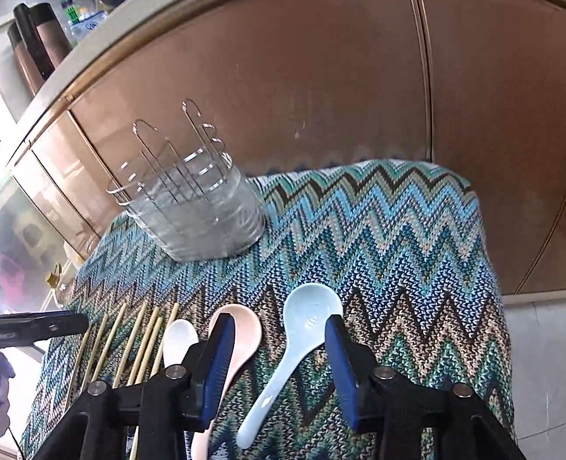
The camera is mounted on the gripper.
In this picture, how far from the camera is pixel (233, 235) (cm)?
28 cm
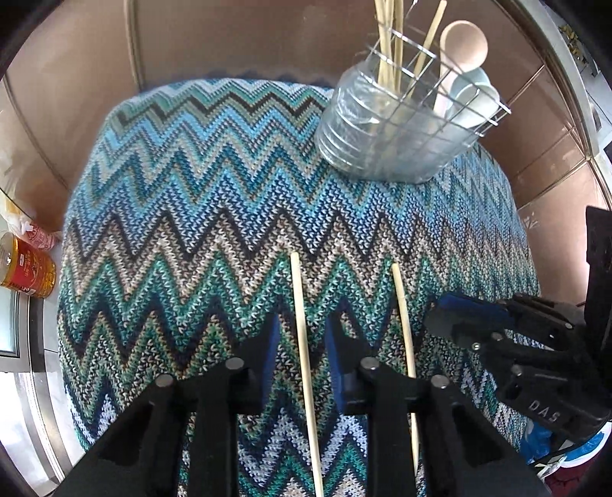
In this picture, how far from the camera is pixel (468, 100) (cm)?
13 cm
